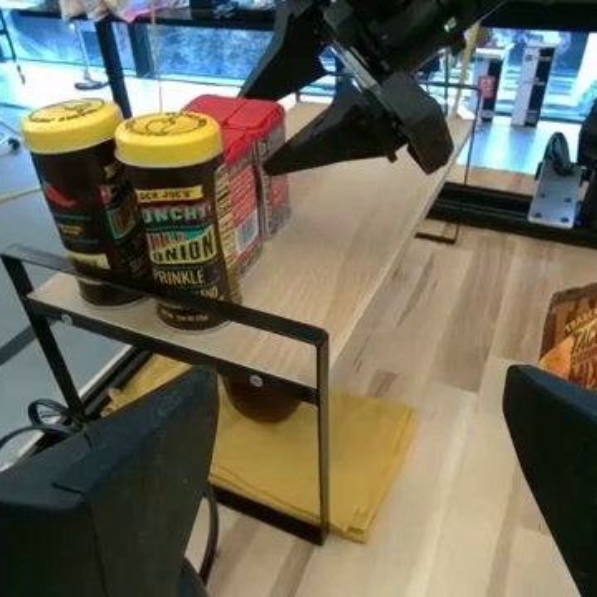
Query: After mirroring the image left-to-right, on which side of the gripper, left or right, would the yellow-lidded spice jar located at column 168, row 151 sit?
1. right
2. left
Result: 1
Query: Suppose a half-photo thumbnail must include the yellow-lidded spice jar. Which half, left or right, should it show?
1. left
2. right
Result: 1
